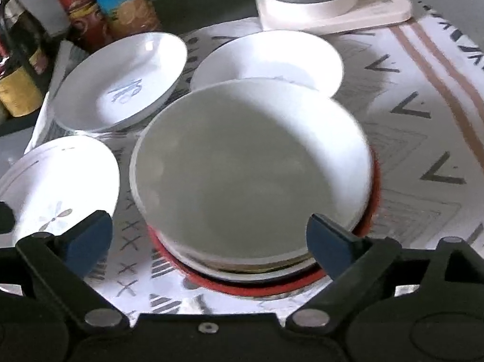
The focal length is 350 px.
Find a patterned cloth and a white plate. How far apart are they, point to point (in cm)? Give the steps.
Patterned cloth: at (472, 166), depth ≈ 27.1 cm
White plate: at (125, 81), depth ≈ 51.7 cm
Difference in the image plane ≈ 39.6 cm
Depth difference = 51.7 - 27.1 = 24.6 cm
Distance = √(difference in the image plane² + depth difference²) = √(39.6² + 24.6²) = 46.6 cm
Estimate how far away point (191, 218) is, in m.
0.256
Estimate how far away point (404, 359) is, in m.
0.041
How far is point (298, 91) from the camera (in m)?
0.260
